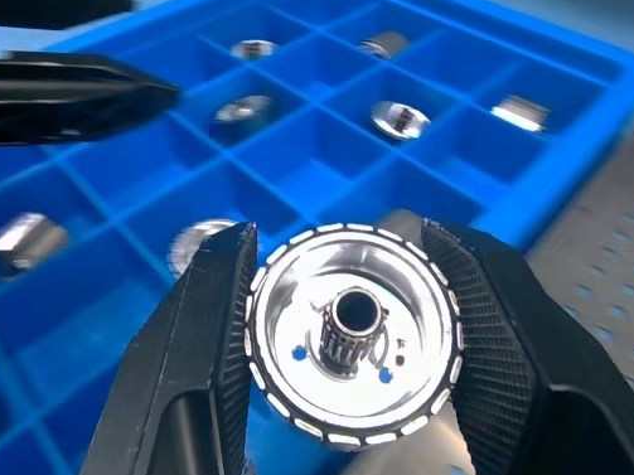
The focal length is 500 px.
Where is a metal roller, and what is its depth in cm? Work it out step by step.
Location: (351, 329)
Edges: (354, 226), (354, 449)
Size in pixels = 449 - 226 = 223 px
Real size: about 3.8 cm
Depth = focal length * real size / size in pixels = 500 * 3.8 / 223 = 8.5 cm
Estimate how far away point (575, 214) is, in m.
0.258
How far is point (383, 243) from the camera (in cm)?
9.2
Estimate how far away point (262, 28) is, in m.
0.349
